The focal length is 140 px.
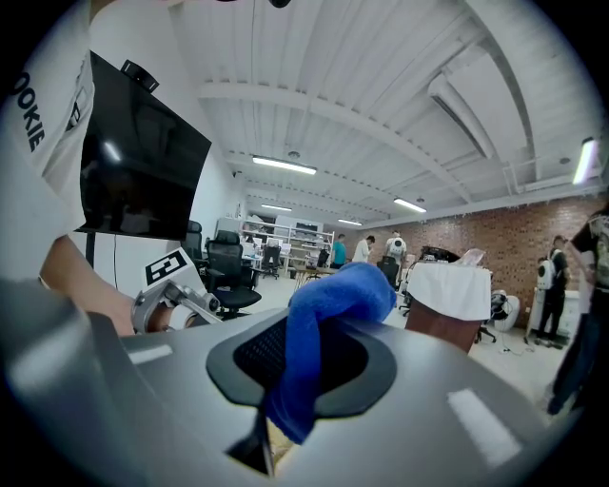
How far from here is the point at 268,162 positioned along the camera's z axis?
7.582ft

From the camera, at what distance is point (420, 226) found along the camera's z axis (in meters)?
3.928

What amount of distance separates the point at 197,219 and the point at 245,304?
1750 millimetres

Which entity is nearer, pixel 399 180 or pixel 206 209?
pixel 206 209

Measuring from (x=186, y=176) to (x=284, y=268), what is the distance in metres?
4.387

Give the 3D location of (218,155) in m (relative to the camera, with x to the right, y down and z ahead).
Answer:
(-1.780, -1.682, 2.412)

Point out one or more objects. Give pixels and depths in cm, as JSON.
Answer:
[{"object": "blue cloth", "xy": [329, 304], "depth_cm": 8.1}]

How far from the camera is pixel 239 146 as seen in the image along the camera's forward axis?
2.538m

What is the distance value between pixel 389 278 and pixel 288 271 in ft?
10.421

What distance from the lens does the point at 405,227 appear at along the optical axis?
4478 mm

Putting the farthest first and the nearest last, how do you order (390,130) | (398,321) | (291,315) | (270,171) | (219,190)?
(270,171) > (219,190) > (398,321) > (390,130) > (291,315)

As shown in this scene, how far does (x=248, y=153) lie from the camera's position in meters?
2.770

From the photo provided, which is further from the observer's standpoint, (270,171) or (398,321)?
(270,171)

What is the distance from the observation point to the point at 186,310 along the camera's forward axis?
0.353 ft

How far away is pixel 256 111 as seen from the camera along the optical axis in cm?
166.3

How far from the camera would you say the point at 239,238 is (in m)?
1.854

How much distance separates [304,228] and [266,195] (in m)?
1.653

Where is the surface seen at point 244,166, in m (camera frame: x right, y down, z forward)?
(-1.617, -1.864, 3.355)
